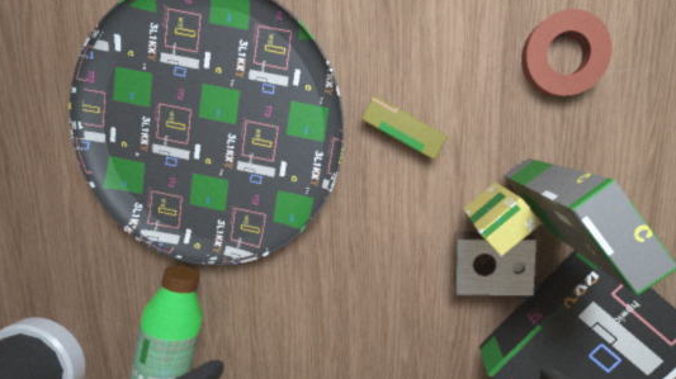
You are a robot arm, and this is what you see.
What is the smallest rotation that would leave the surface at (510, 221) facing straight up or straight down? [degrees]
0°

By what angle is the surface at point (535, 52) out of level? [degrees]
0°

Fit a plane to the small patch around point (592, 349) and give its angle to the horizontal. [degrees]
0°

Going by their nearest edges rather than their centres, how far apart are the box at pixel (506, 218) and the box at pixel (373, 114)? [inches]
1.9 inches

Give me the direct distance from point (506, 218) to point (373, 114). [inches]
5.5 inches

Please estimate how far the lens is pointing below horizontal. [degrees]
78°

